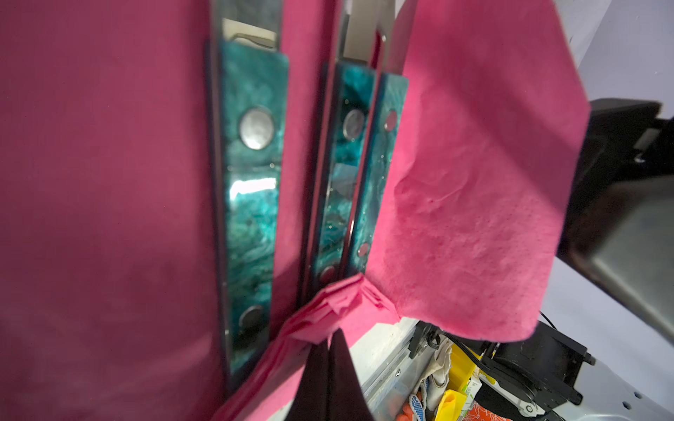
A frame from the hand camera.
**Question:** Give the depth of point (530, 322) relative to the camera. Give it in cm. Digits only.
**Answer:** 9.7

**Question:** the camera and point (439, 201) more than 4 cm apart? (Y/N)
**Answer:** Y

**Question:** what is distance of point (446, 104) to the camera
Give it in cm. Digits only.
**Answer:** 8.0

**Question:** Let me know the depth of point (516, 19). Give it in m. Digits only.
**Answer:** 0.065

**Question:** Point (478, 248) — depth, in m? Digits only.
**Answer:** 0.093

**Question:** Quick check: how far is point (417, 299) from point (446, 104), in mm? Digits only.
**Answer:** 80

